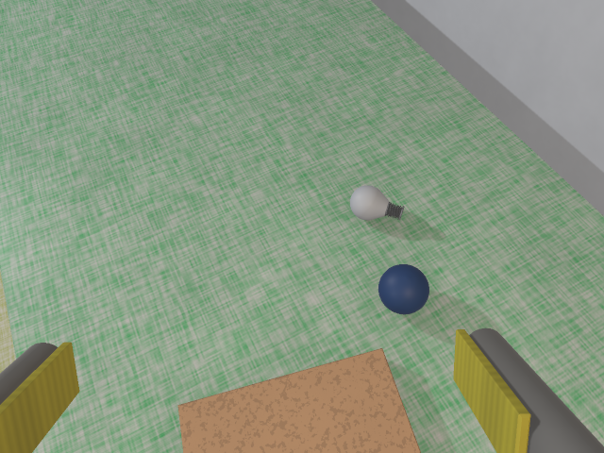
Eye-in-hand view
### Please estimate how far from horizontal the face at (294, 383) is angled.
0 degrees

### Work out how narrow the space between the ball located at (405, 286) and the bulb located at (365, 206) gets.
5.0 centimetres

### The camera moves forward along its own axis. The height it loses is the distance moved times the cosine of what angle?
33 degrees

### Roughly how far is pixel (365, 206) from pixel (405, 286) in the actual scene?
8.7 centimetres

